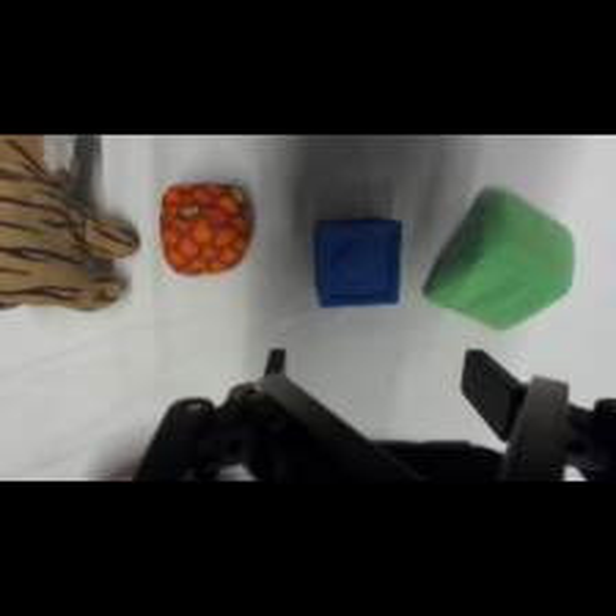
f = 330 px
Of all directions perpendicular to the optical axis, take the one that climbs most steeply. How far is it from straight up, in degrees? roughly 75 deg
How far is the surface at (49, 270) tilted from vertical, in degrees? roughly 37 deg
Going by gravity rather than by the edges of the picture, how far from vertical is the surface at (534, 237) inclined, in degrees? roughly 49 deg
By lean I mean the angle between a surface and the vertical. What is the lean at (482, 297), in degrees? roughly 50 deg
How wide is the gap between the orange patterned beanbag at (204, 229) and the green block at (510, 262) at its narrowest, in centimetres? roughly 14.5cm
